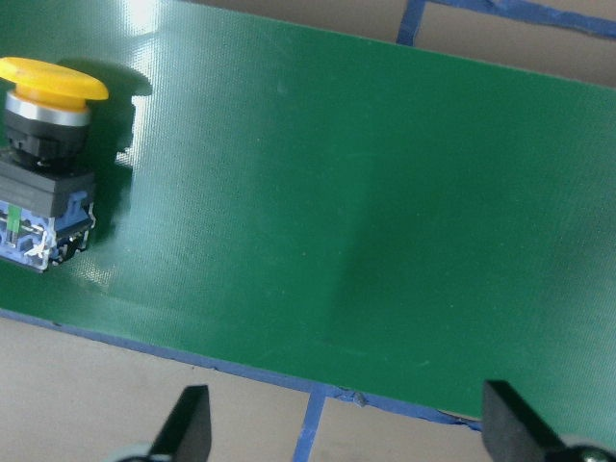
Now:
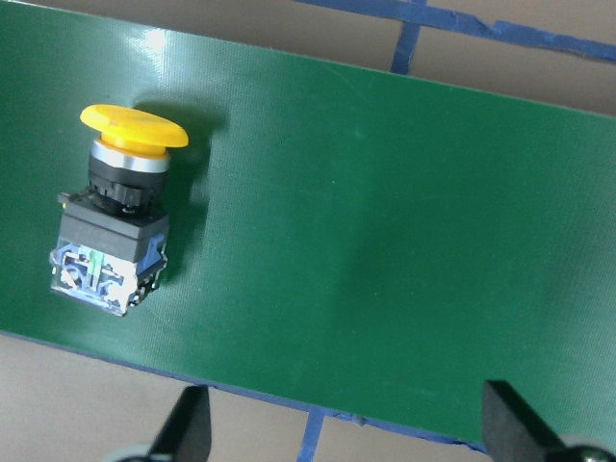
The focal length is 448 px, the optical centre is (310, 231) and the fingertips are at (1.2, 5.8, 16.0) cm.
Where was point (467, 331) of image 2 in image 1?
[470, 319]
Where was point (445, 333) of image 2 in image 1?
[449, 319]
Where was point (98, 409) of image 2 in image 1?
[98, 392]
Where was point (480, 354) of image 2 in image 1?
[483, 345]
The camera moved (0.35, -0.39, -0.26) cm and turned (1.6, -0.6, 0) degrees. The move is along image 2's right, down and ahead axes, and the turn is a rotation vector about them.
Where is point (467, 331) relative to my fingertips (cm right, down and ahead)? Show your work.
Match in image 1: (470, 319)
Lens distortion: small
Without the rotation = (470, 319) rotated by (-1.6, 0.6, 0) degrees = (476, 332)
Parallax in x = 476 − 467 = 9 px, too small to triangulate
Depth ≈ 19.6 cm
Right of the camera = (x − centre x) × depth ÷ focal length = (467 − 310) × 19.6 ÷ 448 = 6.9 cm
Down from the camera = (y − centre y) × depth ÷ focal length = (331 − 231) × 19.6 ÷ 448 = 4.4 cm
Offset = (right, down, depth) − fingertips = (6.9, 4.4, 19.6) − (1.2, 5.8, 16.0) = (5.7, -1.4, 3.6) cm
Would closing now pinch that exact spot? no
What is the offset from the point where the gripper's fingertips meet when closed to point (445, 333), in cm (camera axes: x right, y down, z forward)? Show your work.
Match in image 1: (449, 319)
Lens distortion: small
Without the rotation = (449, 319) rotated by (-1.6, 0.6, 0) degrees = (455, 332)
Parallax in x = 455 − 445 = 10 px
Pixels from centre = 455 − 310 = 145 px
Depth = (focal length × move right − pixels from centre × move ahead) ÷ parallax = (448 × 0.35 − 145 × (-0.26)) ÷ 10 = (156.8 − (-37.7)) ÷ 10 = 194.5 ÷ 10 = 19.4 cm
Right of the camera = (x − centre x) × depth ÷ focal length = (445 − 310) × 19.4 ÷ 448 = 5.8 cm
Down from the camera = (y − centre y) × depth ÷ focal length = (333 − 231) × 19.4 ÷ 448 = 4.4 cm
Offset = (right, down, depth) − fingertips = (5.8, 4.4, 19.4) − (1.2, 5.8, 16.0) = (4.6, -1.4, 3.4) cm
Would closing now pinch that exact spot? no
